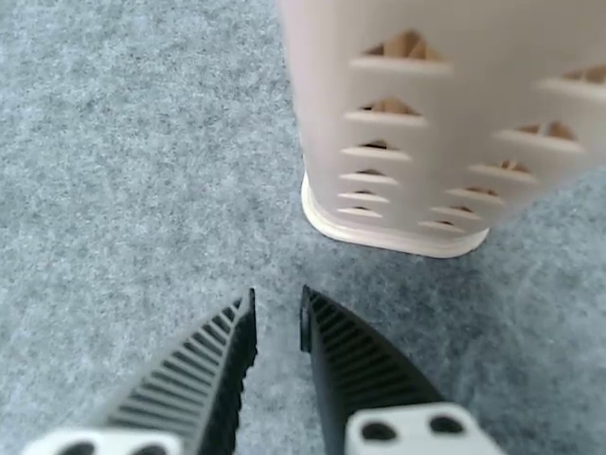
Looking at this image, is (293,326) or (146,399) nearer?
(146,399)

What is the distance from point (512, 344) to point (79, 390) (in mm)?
144

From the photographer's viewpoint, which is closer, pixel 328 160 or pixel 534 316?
pixel 328 160

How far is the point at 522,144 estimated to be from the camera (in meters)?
0.073

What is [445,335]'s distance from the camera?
0.469ft

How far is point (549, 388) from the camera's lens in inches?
5.48

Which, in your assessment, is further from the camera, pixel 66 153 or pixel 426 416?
pixel 66 153

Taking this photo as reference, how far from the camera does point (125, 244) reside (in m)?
0.151

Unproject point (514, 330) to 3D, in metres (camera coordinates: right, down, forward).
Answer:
(0.073, 0.036, 0.143)

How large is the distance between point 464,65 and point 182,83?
0.417 ft

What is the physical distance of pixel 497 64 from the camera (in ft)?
0.181

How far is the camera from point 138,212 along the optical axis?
6.04 inches

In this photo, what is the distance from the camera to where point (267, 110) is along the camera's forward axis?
0.159m

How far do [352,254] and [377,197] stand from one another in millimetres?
40

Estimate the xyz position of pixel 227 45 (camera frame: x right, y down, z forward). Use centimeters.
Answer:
(-2.5, -6.7, 16.4)

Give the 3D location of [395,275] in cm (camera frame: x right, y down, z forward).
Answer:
(3.5, 1.8, 14.7)

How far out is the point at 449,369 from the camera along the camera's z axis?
0.463ft

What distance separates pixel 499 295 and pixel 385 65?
0.368ft

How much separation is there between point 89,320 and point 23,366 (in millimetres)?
26

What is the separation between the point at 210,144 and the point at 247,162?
1.5 cm

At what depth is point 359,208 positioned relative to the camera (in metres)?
0.125
